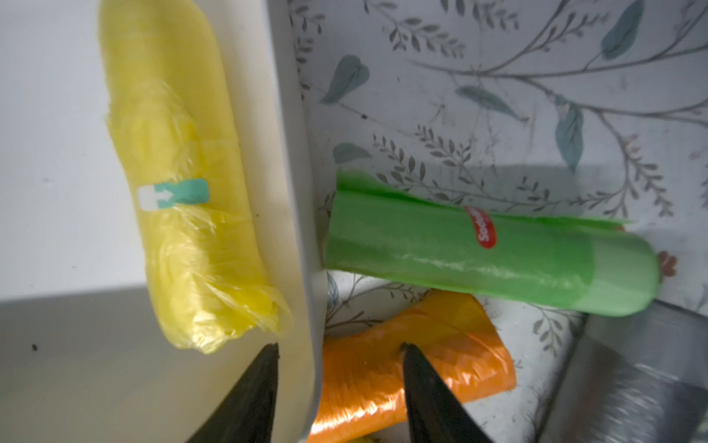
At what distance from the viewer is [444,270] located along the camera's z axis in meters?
0.11

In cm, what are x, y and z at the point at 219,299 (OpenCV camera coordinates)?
(-5.5, 3.5, 11.2)

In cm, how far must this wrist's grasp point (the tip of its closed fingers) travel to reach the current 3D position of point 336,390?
4.1

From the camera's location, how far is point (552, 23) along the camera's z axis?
0.13 meters

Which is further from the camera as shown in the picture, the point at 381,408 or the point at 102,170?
the point at 102,170

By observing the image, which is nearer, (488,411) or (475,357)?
(475,357)

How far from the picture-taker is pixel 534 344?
15.2 centimetres

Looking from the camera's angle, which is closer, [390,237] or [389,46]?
[390,237]

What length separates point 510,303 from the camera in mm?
150

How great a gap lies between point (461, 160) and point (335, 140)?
7.4cm

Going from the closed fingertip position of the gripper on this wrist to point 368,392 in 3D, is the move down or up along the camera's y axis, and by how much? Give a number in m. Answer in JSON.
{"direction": "down", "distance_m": 0.028}

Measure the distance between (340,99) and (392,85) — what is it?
0.100ft

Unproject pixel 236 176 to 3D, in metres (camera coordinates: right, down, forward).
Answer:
(-0.053, -0.019, 0.124)

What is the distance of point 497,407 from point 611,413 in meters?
0.05

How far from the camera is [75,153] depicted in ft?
0.51

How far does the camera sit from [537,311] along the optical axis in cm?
15.0

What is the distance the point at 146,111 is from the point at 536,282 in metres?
0.18

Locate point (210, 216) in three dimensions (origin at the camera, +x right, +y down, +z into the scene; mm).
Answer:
(-59, 0, 111)

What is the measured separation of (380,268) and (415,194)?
0.05 metres

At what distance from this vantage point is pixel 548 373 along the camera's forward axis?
0.15 m

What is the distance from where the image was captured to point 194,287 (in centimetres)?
10.9

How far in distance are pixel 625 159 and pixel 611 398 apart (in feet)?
0.38

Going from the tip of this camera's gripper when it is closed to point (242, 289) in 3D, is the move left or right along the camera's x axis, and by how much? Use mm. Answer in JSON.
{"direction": "left", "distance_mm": 47}

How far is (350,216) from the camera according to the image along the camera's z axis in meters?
0.12

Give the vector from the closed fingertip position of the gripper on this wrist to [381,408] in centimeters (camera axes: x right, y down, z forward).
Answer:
(1.8, 3.6, 2.5)
